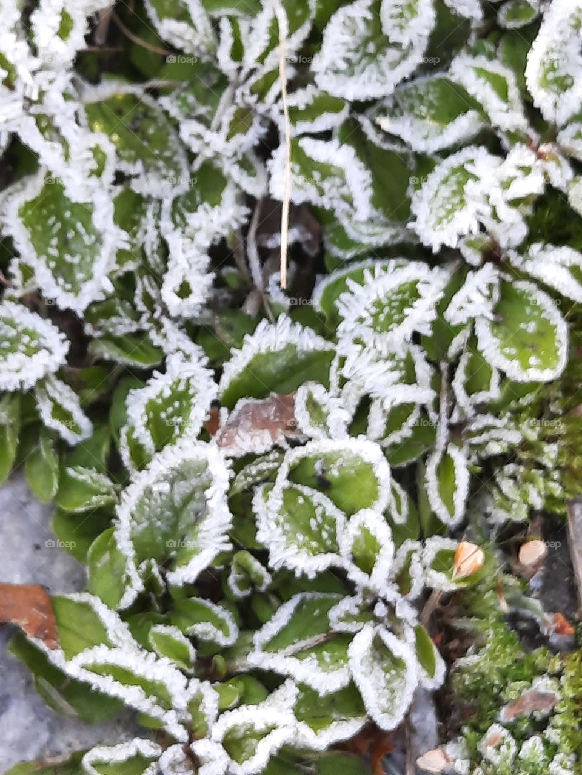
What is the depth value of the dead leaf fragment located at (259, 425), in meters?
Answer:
Somewhere near 0.167 m.
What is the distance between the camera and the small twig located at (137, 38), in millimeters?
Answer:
It's roughly 168 mm from the lens.
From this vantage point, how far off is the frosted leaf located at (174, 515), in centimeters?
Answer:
Roughly 16.5 cm.
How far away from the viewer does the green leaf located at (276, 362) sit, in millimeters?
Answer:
Looks like 168 mm.
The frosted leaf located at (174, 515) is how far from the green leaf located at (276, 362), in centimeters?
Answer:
They're about 2.8 cm apart.
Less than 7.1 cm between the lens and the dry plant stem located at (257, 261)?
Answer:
no
